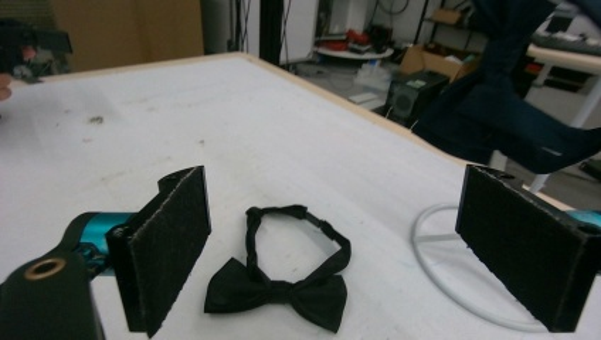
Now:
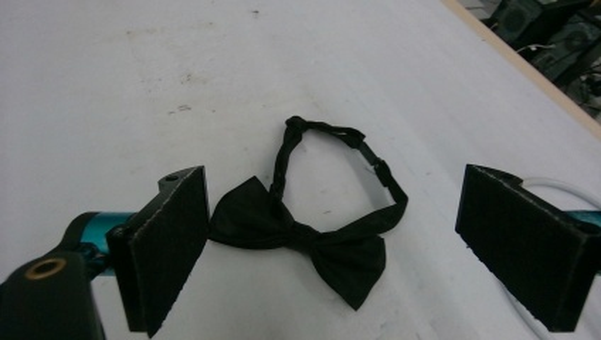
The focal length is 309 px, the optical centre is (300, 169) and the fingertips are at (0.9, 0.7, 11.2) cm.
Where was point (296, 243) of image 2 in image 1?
[277, 297]
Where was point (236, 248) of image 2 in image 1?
[231, 314]
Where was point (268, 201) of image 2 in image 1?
[248, 272]
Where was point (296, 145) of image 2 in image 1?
[258, 227]
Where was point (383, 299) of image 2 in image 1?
[354, 320]
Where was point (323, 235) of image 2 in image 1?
[296, 284]
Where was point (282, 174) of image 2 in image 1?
[253, 249]
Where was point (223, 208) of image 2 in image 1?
[214, 287]
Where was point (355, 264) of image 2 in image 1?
[325, 298]
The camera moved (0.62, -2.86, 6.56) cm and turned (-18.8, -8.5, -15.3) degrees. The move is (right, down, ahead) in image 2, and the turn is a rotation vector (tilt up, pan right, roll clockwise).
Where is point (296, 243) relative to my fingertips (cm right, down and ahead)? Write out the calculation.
Match in image 1: (277, 297)
Lens distortion: small
With the camera's turn undone = (277, 297) rotated by (18.8, 8.5, 15.3) degrees = (305, 186)
Parallax in y = 186 - 243 = -57 px
Pixels from centre = 186 - 169 = 17 px
Depth = (focal length * move down - pixels from centre * move ahead) / parallax = (309 * (-2.86) - 17 * 6.56) / (-57) = (-883.74 - 111.52) / (-57) = -995.26 / (-57) = 17.5 cm
Right of the camera = (x - centre x) * depth / focal length = (296 - 300) * 17.5 / 309 = -0.2 cm
Down from the camera = (y - centre y) * depth / focal length = (243 - 169) * 17.5 / 309 = 4.2 cm
From the fingertips = (right, down, depth) - fingertips = (-0.2, 4.2, 17.5) - (0.9, 0.7, 11.2) = (-1.1, 3.5, 6.3) cm
Would the fingertips close on that exact spot? no
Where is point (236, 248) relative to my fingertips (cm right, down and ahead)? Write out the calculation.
Match in image 1: (231, 314)
Lens distortion: small
With the camera's turn undone = (231, 314) rotated by (18.8, 8.5, 15.3) degrees = (262, 188)
Parallax in y = 188 - 248 = -60 px
Pixels from centre = 188 - 169 = 19 px
Depth = (focal length * move down - pixels from centre * move ahead) / parallax = (309 * (-2.86) - 19 * 6.56) / (-60) = (-883.74 - 124.64) / (-60) = -1008.38 / (-60) = 16.8 cm
Right of the camera = (x - centre x) * depth / focal length = (236 - 300) * 16.8 / 309 = -3.5 cm
Down from the camera = (y - centre y) * depth / focal length = (248 - 169) * 16.8 / 309 = 4.3 cm
From the fingertips = (right, down, depth) - fingertips = (-3.5, 4.3, 16.8) - (0.9, 0.7, 11.2) = (-4.4, 3.6, 5.6) cm
Would the fingertips close on that exact spot? no
